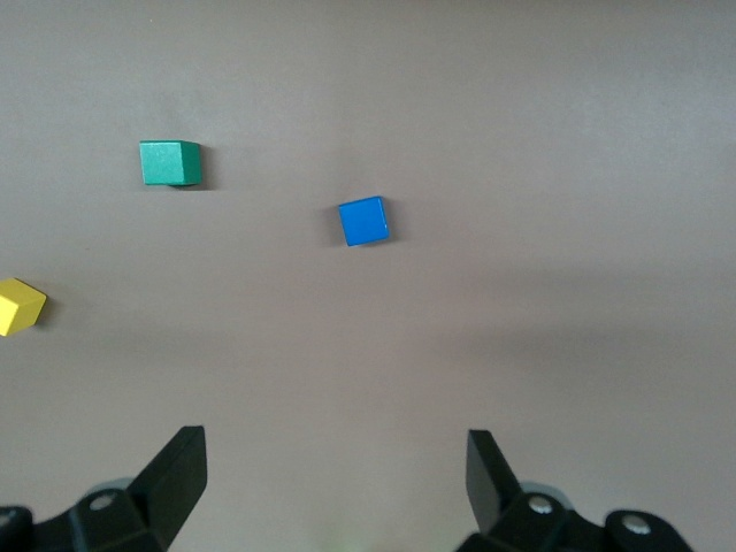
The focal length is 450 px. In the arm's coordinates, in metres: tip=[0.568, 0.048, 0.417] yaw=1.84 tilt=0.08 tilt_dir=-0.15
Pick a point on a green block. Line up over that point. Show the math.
Green block: pixel (169, 161)
Spot straight below the gripper: (370, 262)
Error right in the picture ≈ -0.224 m
Error up in the picture ≈ 0.126 m
Picture right, in the arm's axes = (cos(yaw), sin(yaw)) = (cos(1.84), sin(1.84)) = (-0.266, 0.964)
Picture up, in the arm's axes = (-sin(yaw), cos(yaw)) = (-0.964, -0.266)
Move = error right · picture right + error up · picture up = -0.224 · (-0.266, 0.964) + 0.126 · (-0.964, -0.266) = (-0.062, -0.249) m
Goal = tip + move = (0.568, 0.048) + (-0.062, -0.249) = (0.506, -0.201) m
Length of the move = √((-0.062)² + (-0.249)²) = 0.257 m
Lined up before moving (within 0.02 m)? 0.257 ≥ 0.02, so no
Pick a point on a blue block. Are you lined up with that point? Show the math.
Blue block: pixel (363, 215)
Spot straight below the gripper: (370, 262)
Error right in the picture ≈ -0.006 m
Error up in the picture ≈ 0.062 m
Picture right, in the arm's axes = (cos(yaw), sin(yaw)) = (cos(1.84), sin(1.84)) = (-0.266, 0.964)
Picture up, in the arm's axes = (-sin(yaw), cos(yaw)) = (-0.964, -0.266)
Move = error right · picture right + error up · picture up = -0.006 · (-0.266, 0.964) + 0.062 · (-0.964, -0.266) = (-0.058, -0.022) m
Goal = tip + move = (0.568, 0.048) + (-0.058, -0.022) = (0.510, 0.026) m
Length of the move = √((-0.058)² + (-0.022)²) = 0.062 m
Lined up (within 0.02 m)? 0.062 ≥ 0.02, so no
